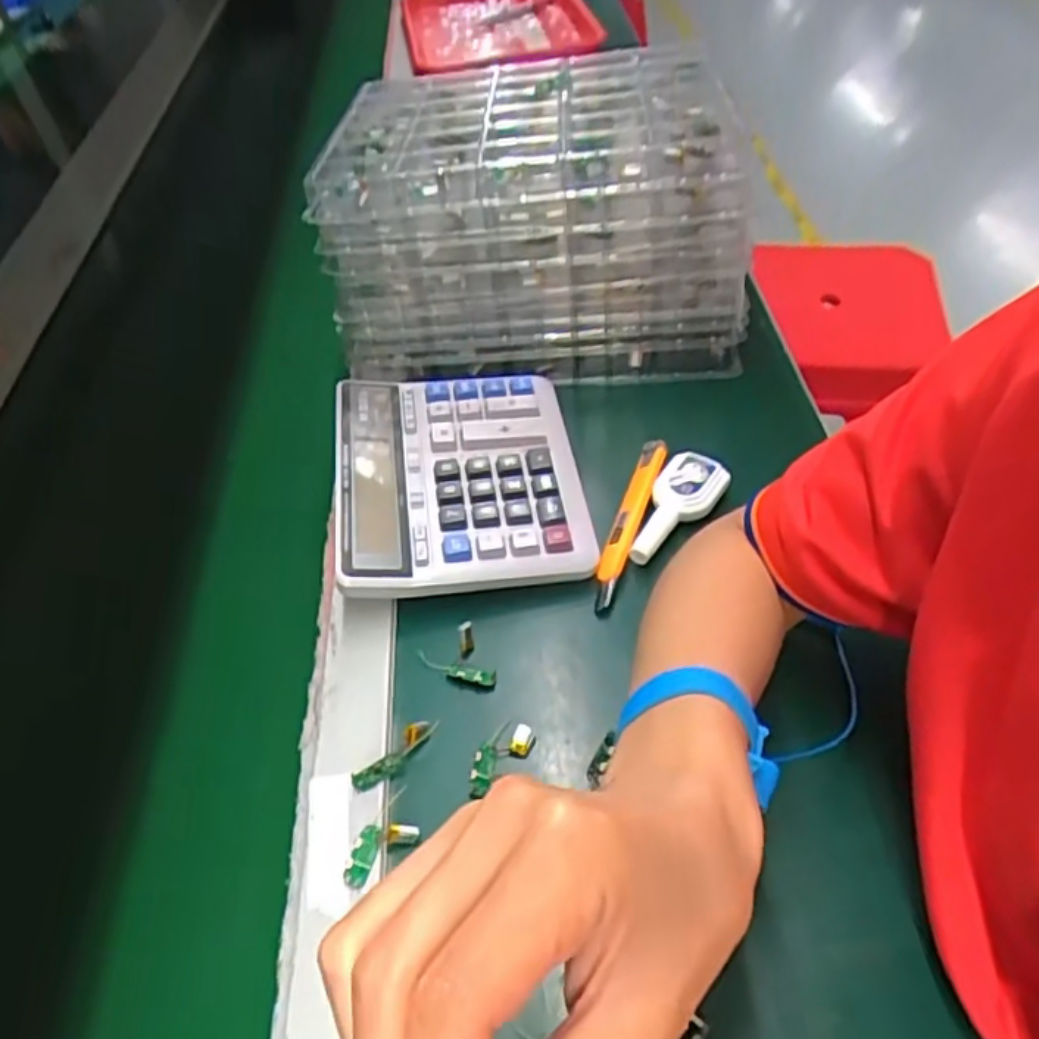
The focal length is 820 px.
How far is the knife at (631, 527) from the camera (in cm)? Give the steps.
Edge pixels: (661, 440), (595, 613)
Physical span across the view ≈ 11.8 cm
Apparent span = √((661 - 595)² + (613 - 440)²) = 185 px
Distance from the camera = focal length · physical span / apparent span = 820 · 11.8 / 185 = 52.3 cm
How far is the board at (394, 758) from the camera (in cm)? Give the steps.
Edge pixels: (357, 791), (434, 724)
Physical span across the view ≈ 5.4 cm
Apparent span = √((434 - 357)² + (791 - 724)²) = 102 px
Distance from the camera = focal length · physical span / apparent span = 820 · 5.4 / 102 = 43.4 cm
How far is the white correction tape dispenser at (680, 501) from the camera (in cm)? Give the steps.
Edge pixels: (708, 457), (639, 566)
Physical span across the view ≈ 8.2 cm
Apparent span = √((708 - 639)² + (566 - 457)²) = 129 px
Distance from the camera = focal length · physical span / apparent span = 820 · 8.2 / 129 = 52.1 cm
